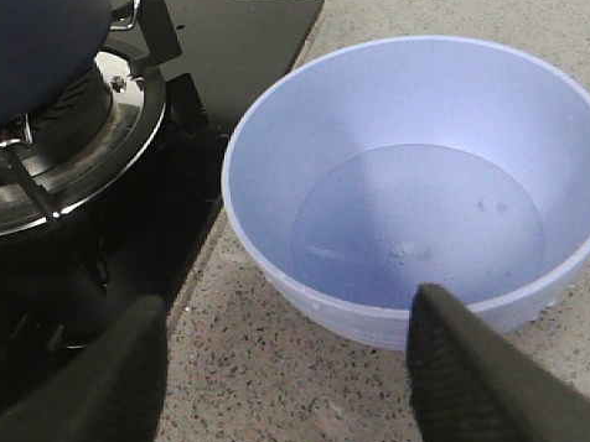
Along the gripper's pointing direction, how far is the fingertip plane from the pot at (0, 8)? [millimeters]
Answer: About 181 mm.
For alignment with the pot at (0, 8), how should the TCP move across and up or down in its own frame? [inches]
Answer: It's 5.0 in left and 1.7 in up.
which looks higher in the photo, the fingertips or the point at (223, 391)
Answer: In the photo, the fingertips appear higher than the point at (223, 391).
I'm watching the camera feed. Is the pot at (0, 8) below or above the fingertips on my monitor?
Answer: The pot at (0, 8) appears above the fingertips in the image.
